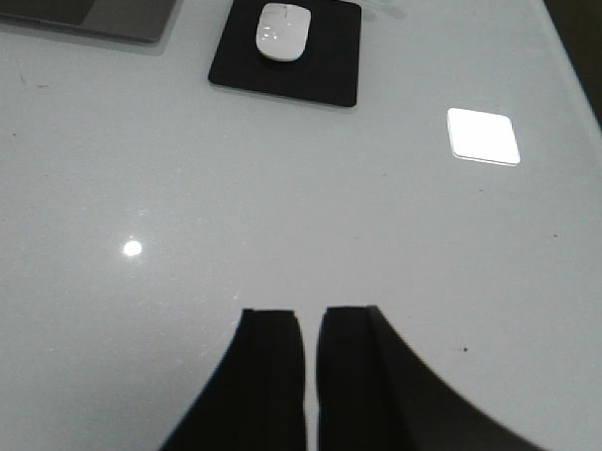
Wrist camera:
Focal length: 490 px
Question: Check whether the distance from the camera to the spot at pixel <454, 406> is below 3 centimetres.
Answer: No

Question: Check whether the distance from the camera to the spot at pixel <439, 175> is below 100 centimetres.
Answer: Yes

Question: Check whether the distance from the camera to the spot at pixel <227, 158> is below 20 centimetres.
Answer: No

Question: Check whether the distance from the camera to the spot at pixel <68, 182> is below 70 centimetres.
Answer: Yes

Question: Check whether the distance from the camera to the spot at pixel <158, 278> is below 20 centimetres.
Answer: No

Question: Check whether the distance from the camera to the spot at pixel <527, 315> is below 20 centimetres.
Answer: No

